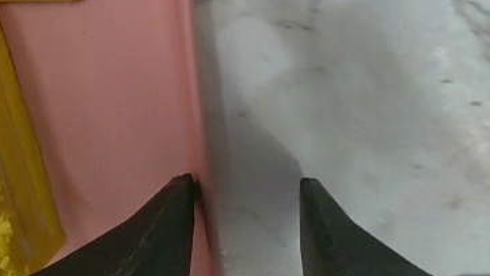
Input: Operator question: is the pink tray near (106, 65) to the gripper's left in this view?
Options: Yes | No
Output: Yes
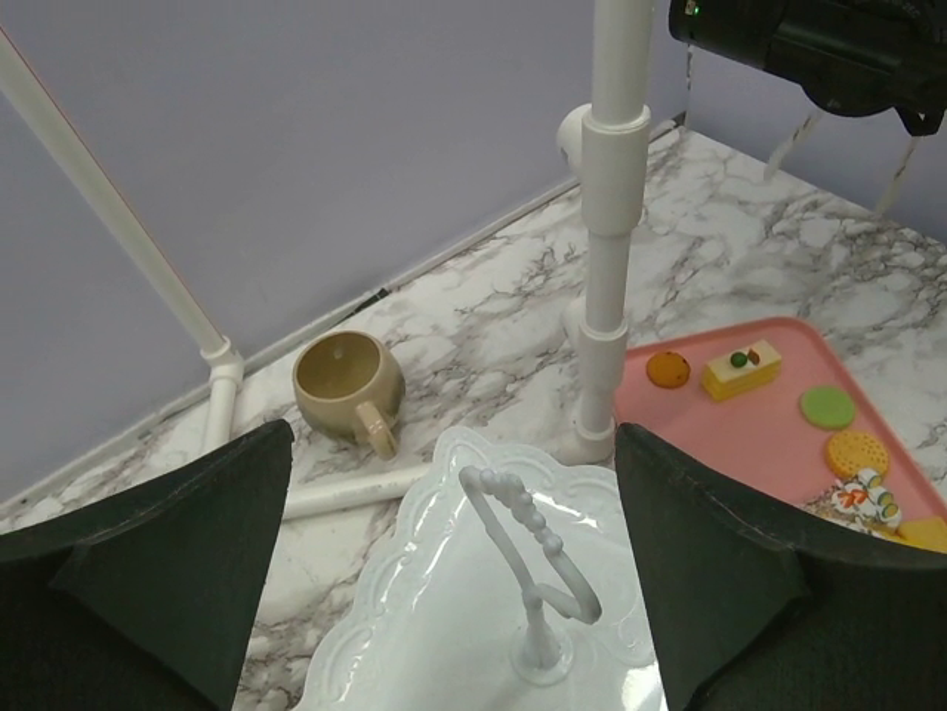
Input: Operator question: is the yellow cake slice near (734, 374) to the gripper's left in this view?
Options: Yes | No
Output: No
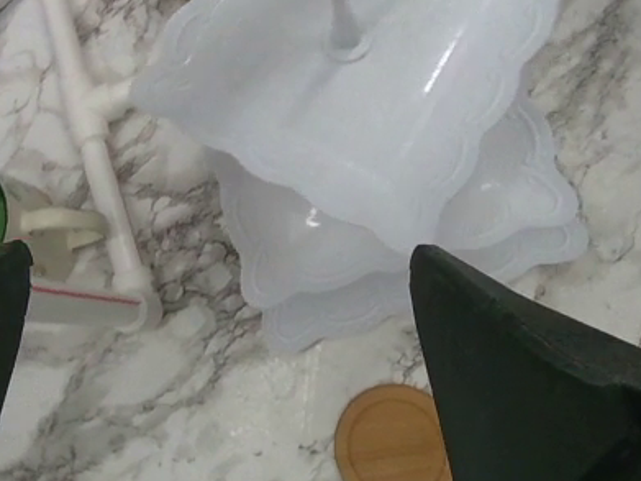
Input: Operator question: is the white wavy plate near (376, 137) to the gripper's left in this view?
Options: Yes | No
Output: No
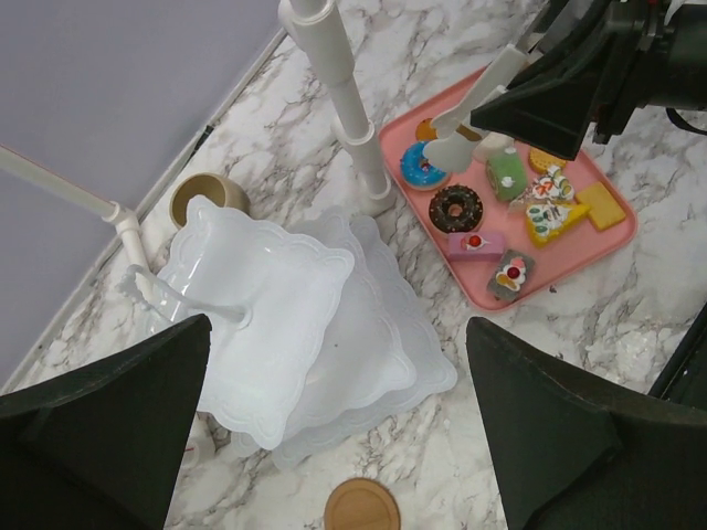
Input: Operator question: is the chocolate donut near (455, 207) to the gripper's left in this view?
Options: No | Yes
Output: No
